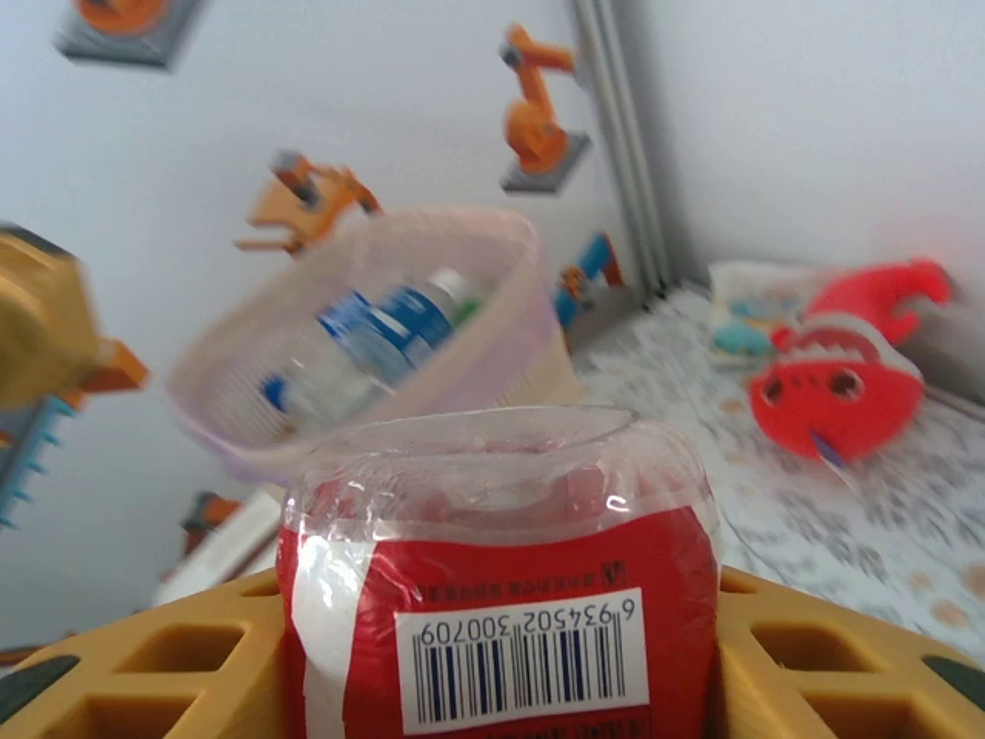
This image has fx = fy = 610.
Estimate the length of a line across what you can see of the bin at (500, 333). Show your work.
Real span ≈ 26.6 cm
Edge pixels: (168, 399), (547, 286)
Span in the image = √((547 - 168)² + (399 - 286)²) = 395 px
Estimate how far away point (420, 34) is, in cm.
58.8
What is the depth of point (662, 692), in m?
0.06
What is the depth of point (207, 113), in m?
0.54
